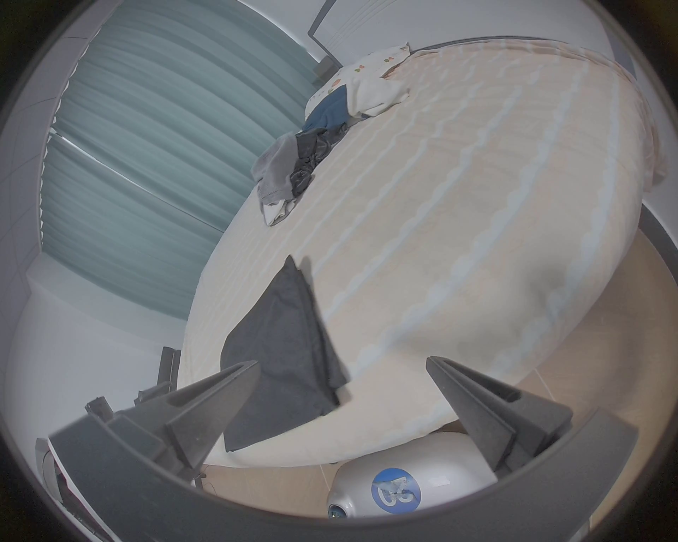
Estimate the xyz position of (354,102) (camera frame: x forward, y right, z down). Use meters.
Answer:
(0.346, 0.037, -0.409)

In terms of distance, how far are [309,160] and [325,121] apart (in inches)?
4.76

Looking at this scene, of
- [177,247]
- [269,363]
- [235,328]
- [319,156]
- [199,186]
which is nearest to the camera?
[269,363]

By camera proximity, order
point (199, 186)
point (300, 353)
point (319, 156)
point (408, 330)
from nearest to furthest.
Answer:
point (408, 330) < point (300, 353) < point (319, 156) < point (199, 186)

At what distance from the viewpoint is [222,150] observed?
1.166 meters

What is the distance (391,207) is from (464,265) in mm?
120

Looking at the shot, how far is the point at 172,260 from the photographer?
1.560 metres

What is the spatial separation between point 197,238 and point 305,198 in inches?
69.68

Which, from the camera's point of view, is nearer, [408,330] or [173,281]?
[408,330]

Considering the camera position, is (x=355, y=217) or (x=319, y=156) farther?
(x=319, y=156)

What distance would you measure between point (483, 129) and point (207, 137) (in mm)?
1755

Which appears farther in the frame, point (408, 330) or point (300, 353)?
point (300, 353)

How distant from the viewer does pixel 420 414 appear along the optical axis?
117 millimetres

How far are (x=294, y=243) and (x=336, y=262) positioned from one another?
0.471 feet

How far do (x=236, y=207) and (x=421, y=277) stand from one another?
5.962 feet

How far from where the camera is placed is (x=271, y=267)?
38.6 centimetres

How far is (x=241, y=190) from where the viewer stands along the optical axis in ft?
4.762

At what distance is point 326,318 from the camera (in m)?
0.219

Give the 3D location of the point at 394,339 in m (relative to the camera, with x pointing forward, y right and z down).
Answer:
(0.153, 0.050, 0.061)

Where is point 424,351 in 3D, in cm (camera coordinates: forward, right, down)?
(13.2, 6.9, 6.4)

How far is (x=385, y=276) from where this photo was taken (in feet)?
0.611

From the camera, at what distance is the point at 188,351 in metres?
0.767

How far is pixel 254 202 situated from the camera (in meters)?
0.886
